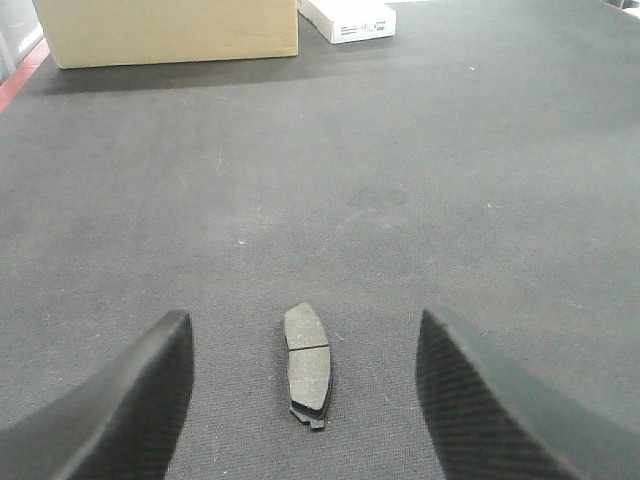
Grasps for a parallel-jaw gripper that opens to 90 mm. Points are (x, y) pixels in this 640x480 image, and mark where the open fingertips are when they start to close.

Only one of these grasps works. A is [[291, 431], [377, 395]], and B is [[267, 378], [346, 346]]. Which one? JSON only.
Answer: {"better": "B", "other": "slips"}

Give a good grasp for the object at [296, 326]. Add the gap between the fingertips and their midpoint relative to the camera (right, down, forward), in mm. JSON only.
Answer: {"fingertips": [[274, 363], [342, 355]], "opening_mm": 55, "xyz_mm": [-1, 112, 392]}

